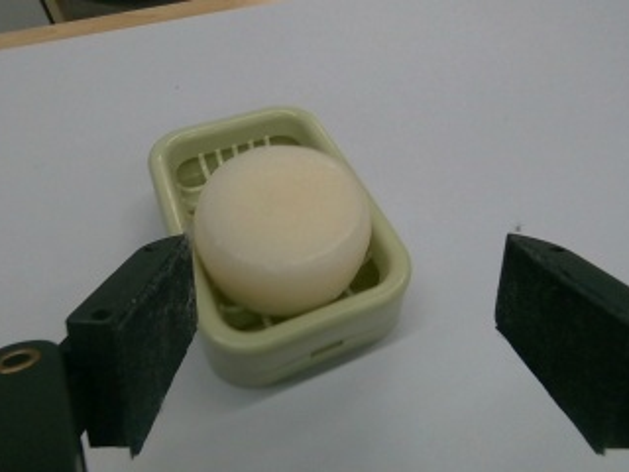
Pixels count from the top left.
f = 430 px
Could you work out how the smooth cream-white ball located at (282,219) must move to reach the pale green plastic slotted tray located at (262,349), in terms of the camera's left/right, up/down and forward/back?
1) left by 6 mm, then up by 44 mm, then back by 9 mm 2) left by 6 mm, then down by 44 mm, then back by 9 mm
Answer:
2
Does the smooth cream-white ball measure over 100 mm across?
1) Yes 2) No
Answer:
2
